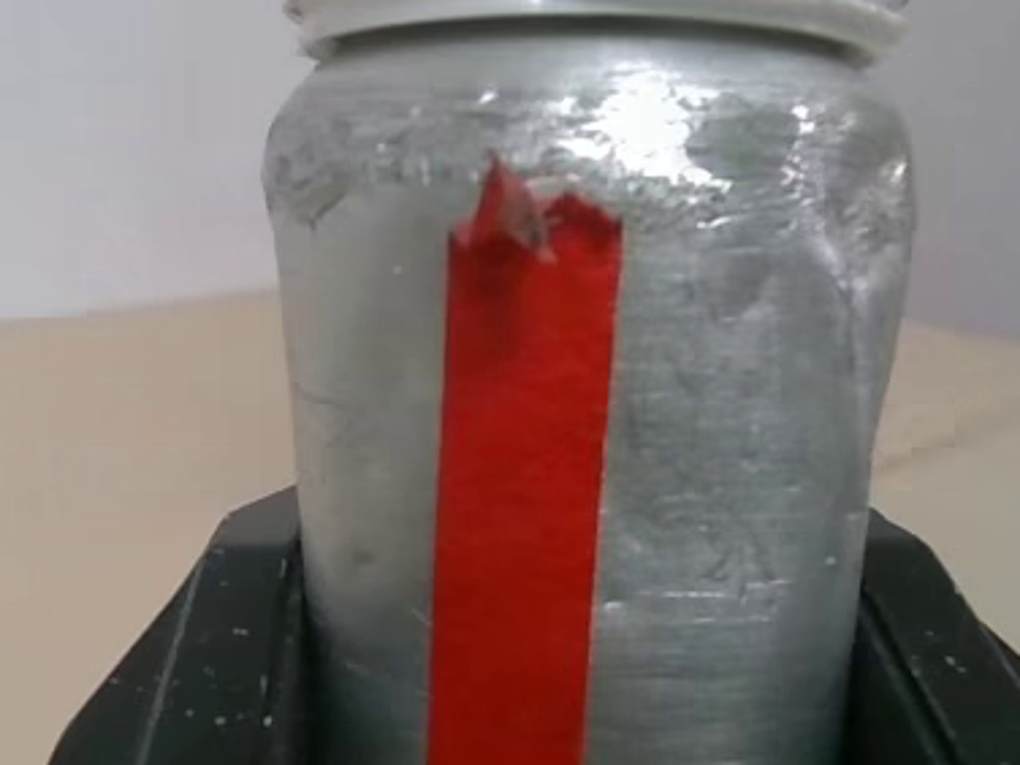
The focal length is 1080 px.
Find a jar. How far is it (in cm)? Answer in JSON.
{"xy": [595, 337], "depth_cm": 5.9}
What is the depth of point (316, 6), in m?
0.07
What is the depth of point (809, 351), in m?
0.06
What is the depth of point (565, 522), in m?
0.06
